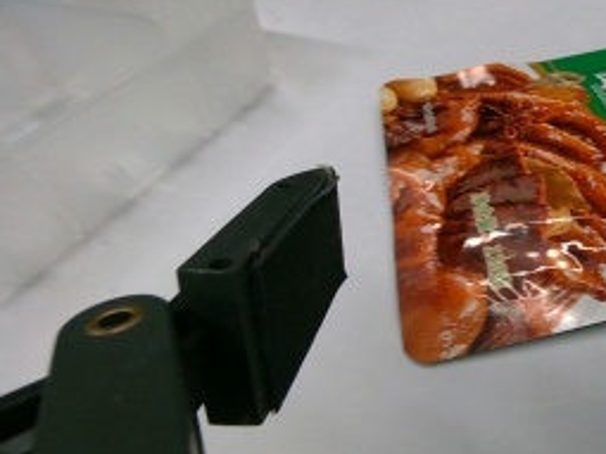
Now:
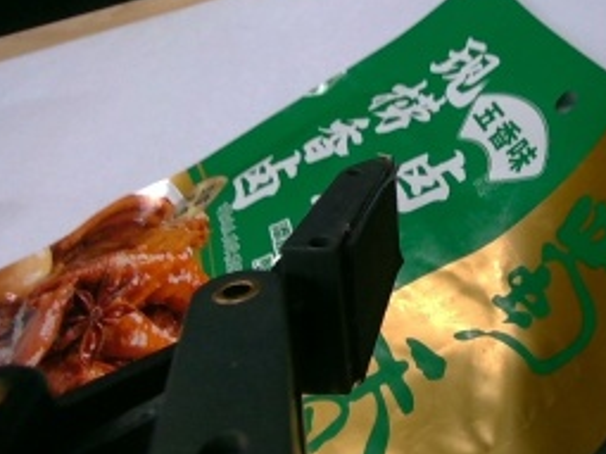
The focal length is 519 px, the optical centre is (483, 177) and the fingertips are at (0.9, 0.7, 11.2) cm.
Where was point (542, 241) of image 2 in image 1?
out of view
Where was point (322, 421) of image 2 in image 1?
out of view
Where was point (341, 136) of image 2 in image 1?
out of view
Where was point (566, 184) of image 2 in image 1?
out of view
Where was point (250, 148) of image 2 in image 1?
[597, 61]
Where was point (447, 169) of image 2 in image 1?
out of view
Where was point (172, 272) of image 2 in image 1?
[566, 109]
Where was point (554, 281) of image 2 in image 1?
out of view
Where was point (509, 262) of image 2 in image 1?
out of view
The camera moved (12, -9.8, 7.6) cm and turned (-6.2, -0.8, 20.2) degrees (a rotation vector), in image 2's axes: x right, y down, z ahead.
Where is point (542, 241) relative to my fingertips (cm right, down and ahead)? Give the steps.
In image 1: out of view, so can't triangulate
Estimated depth ≈ 12.9 cm
Right of the camera = (x - centre x) · depth / focal length = (542 - 483) · 12.9 / 519 = 1.5 cm
Down from the camera = (y - centre y) · depth / focal length = (241 - 177) · 12.9 / 519 = 1.6 cm
Offset = (right, down, depth) - fingertips = (1.5, 1.6, 12.9) - (0.9, 0.7, 11.2) = (0.6, 0.9, 1.7) cm
Would the fingertips close on that exact spot? maybe
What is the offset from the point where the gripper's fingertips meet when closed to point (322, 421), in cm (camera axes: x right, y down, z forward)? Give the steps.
In image 1: out of view, so can't triangulate
Estimated depth ≈ 12.1 cm
Right of the camera = (x - centre x) · depth / focal length = (322 - 483) · 12.1 / 519 = -3.8 cm
Down from the camera = (y - centre y) · depth / focal length = (421 - 177) · 12.1 / 519 = 5.7 cm
Offset = (right, down, depth) - fingertips = (-3.8, 5.7, 12.1) - (0.9, 0.7, 11.2) = (-4.7, 5.0, 0.9) cm
Would the fingertips close on that exact spot? no
